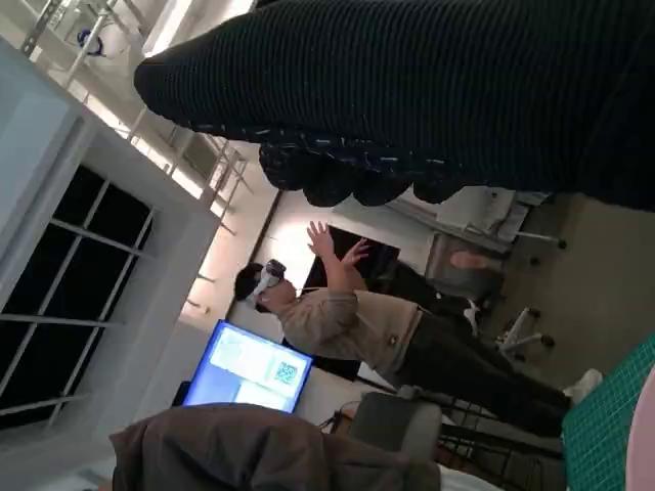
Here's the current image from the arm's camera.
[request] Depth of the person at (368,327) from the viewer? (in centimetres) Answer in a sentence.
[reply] The depth is 135.3 centimetres.
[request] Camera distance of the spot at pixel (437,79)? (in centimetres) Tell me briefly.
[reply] 6.5 centimetres or so.
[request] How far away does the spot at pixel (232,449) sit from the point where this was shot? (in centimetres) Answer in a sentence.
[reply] It's about 62.1 centimetres away.
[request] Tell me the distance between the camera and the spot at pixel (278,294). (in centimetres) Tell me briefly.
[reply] About 150.6 centimetres from the camera.
